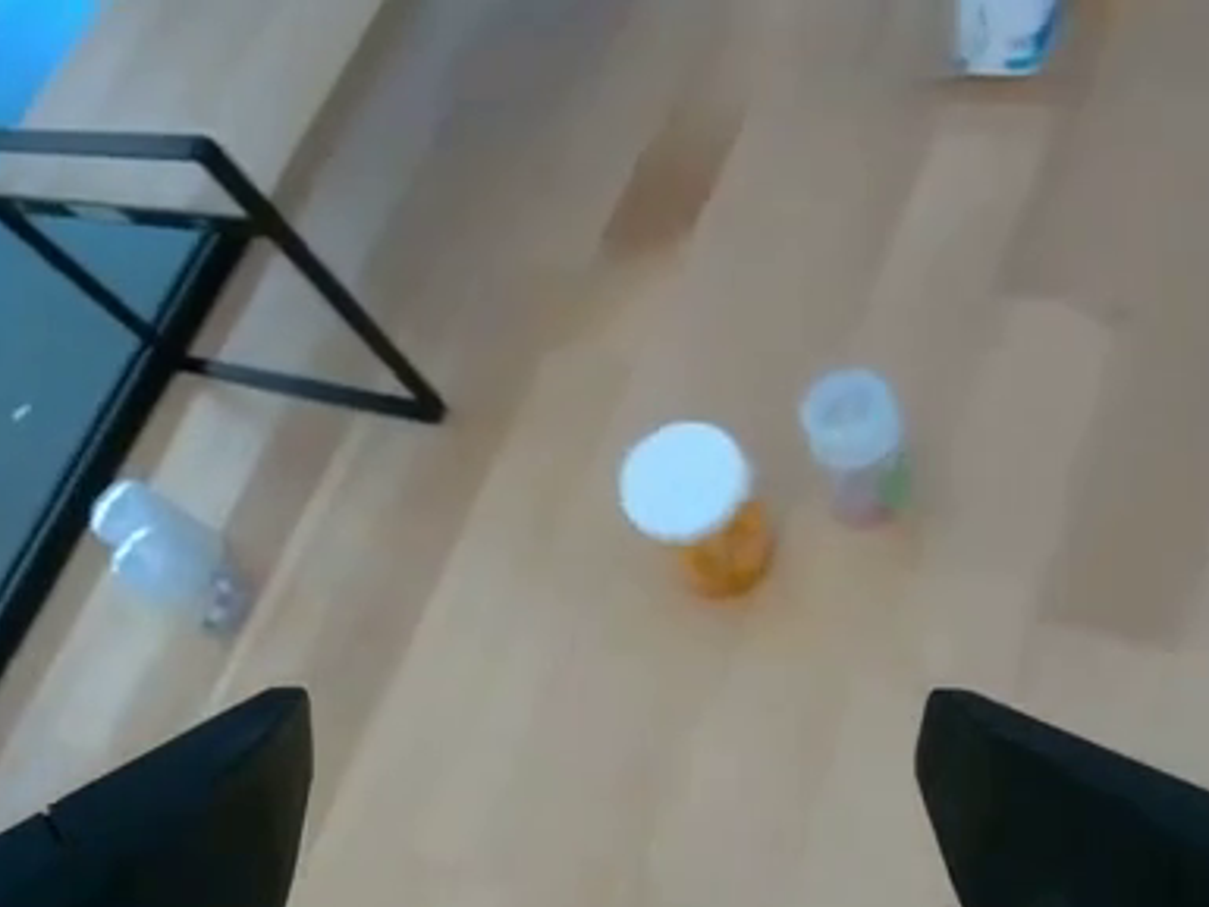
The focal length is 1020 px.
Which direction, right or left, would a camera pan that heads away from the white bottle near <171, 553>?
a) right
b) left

a)

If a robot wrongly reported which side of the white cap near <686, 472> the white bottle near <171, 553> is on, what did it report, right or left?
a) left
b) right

b)

